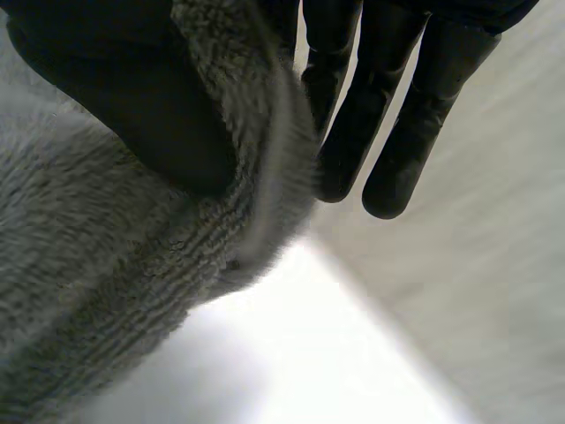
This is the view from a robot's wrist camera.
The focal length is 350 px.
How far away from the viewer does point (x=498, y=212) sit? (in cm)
49.1
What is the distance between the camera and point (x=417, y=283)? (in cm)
54.1
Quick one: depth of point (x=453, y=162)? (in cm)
52.5
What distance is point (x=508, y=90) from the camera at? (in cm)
49.2
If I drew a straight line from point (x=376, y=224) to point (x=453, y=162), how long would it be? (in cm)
15.0
